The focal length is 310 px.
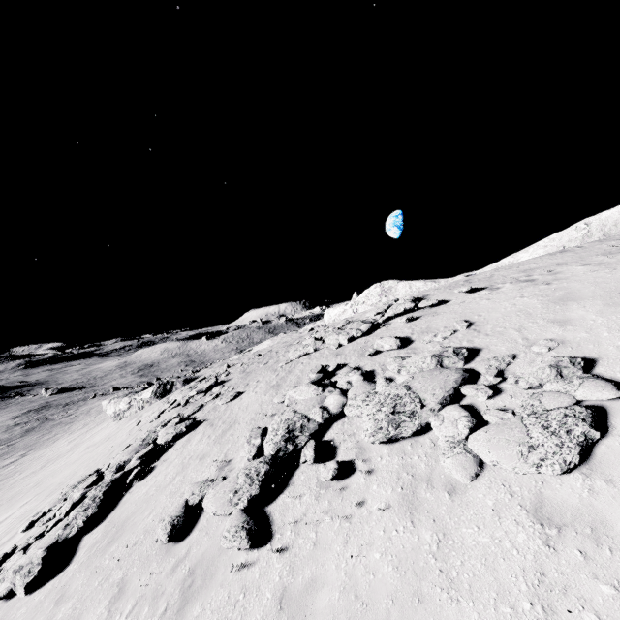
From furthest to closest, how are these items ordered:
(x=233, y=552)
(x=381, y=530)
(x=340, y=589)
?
(x=233, y=552) > (x=381, y=530) > (x=340, y=589)

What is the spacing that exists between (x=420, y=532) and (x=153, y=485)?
9.14 m

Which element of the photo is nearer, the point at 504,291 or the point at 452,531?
the point at 452,531

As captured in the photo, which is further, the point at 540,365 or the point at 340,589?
the point at 540,365

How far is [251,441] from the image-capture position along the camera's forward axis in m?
9.17

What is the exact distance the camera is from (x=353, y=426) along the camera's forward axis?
838 cm

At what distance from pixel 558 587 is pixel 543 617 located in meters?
0.40

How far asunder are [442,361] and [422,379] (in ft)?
3.06

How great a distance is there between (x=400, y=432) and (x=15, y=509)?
75.5 ft

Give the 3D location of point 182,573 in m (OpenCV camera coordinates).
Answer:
(-2.68, 5.56, 6.52)

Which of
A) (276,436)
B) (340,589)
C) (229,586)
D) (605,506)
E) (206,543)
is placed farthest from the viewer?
(276,436)

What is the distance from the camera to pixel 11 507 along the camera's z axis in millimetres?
18328

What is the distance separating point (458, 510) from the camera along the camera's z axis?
5.18 meters

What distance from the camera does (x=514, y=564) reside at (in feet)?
13.9

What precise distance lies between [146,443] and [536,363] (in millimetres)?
15036

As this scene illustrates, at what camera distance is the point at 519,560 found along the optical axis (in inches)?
167

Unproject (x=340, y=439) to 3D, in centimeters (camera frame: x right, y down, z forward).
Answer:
(81, 341, 818)

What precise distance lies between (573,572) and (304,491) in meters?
4.84

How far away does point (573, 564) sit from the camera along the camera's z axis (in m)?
3.96

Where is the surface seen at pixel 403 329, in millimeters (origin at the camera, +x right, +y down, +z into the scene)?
(3807, 809, 12625)

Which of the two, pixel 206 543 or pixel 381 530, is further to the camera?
pixel 206 543

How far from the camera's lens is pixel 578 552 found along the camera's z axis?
4.03 meters

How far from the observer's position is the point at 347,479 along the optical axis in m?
6.87
